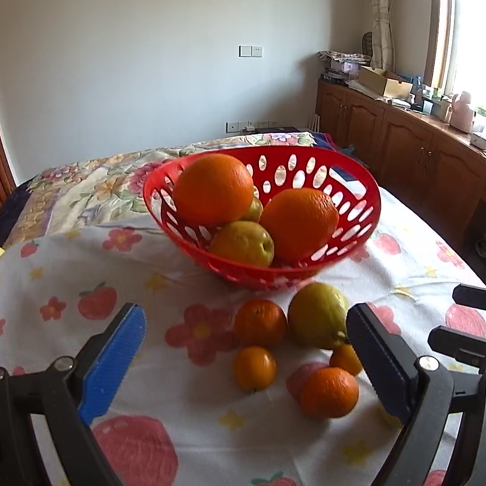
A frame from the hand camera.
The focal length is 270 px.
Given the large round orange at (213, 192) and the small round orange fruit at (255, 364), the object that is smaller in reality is the small round orange fruit.
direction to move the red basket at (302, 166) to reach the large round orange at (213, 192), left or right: left
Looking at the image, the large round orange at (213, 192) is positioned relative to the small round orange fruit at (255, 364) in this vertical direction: up.
